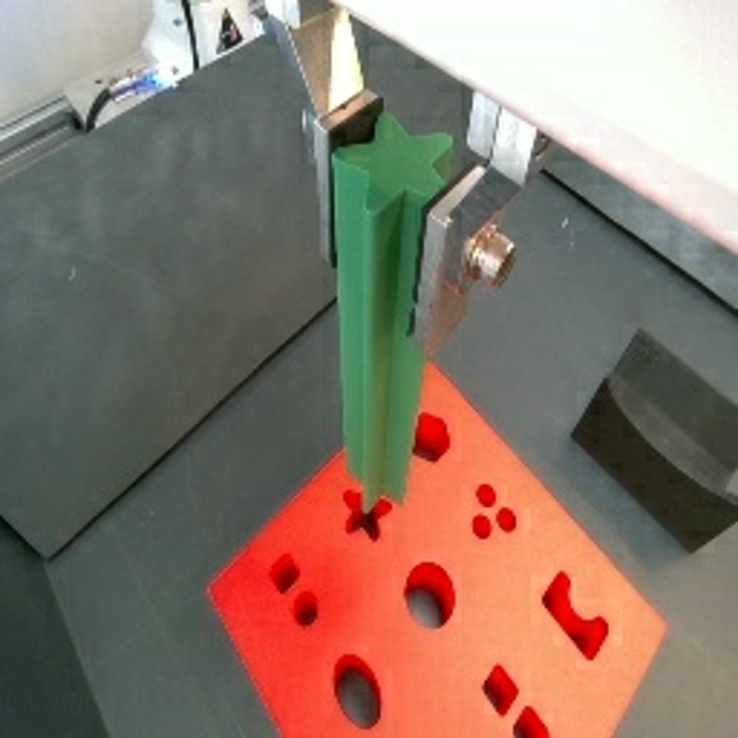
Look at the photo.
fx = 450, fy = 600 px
depth of the red block at (436, 592)
Its depth is about 350 millimetres.
Depth estimate for the point at (18, 217), please.
323 millimetres from the camera.
For my depth test, please say which of the point at (627, 211) and the point at (131, 211) is the farther object.
It's the point at (627, 211).
Distance, the point at (627, 211) to the red block at (436, 592)?
Looks like 432 millimetres.
